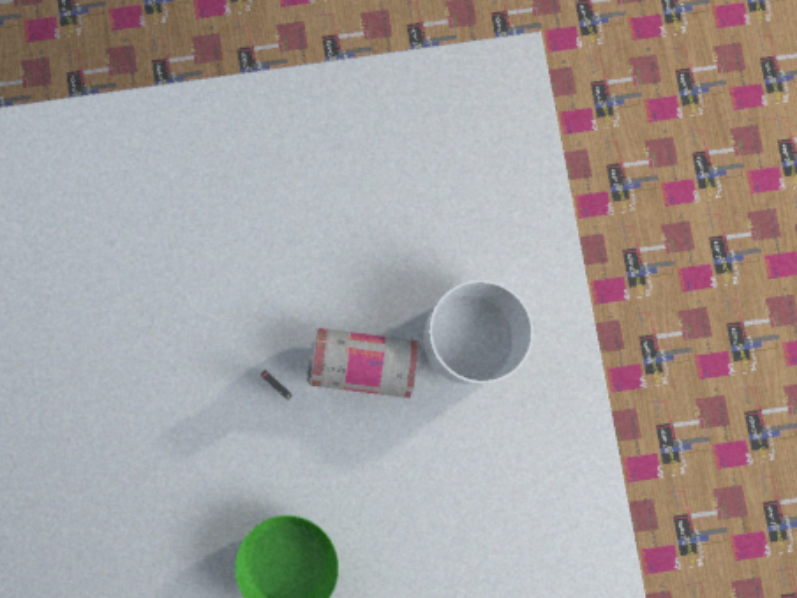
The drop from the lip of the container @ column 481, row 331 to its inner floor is 8 centimeters.
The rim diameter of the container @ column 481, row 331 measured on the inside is 11 centimeters.
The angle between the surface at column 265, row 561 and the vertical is 90 deg.
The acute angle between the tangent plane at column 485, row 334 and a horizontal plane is 0 deg.
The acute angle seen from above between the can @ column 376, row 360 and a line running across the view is 7 deg.
